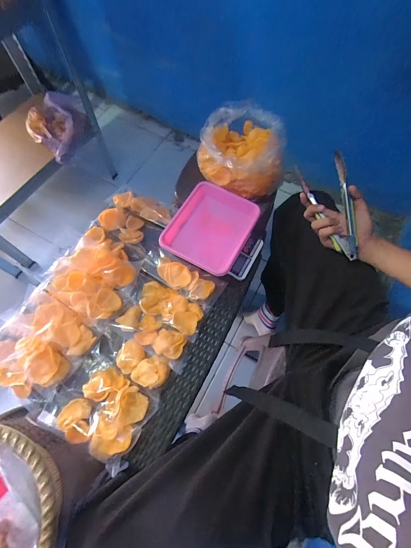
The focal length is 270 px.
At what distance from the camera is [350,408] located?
0.339m

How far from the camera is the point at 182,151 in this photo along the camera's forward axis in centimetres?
151.3

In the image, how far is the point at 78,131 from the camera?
1120 mm

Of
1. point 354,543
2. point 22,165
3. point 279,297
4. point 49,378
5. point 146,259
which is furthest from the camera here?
point 22,165

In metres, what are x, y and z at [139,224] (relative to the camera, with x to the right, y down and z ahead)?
(-0.178, -0.132, 0.714)

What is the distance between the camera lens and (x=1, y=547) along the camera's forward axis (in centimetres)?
36.7

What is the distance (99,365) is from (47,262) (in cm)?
79.1

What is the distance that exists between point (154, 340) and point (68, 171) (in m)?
1.043

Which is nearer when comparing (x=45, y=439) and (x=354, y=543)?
(x=354, y=543)

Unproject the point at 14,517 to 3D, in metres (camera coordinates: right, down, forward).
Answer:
(-0.320, 0.407, 0.444)

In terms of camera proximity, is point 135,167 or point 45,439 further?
point 135,167

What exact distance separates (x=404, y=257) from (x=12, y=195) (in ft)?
4.068

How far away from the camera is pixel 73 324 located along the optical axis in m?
0.551

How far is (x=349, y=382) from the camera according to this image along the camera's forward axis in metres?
0.415

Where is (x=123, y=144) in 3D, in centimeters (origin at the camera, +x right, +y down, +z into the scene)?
(-42.3, -66.9, 136.4)

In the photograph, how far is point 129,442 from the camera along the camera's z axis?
50.0 centimetres

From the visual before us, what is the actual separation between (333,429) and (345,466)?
0.111 m

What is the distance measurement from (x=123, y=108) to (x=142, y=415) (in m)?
1.667

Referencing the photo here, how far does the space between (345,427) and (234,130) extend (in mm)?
774

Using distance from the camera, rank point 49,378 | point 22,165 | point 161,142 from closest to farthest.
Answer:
point 49,378 → point 22,165 → point 161,142

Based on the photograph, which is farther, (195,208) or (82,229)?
(82,229)

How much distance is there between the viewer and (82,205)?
1366 millimetres

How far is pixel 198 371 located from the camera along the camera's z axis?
581 millimetres
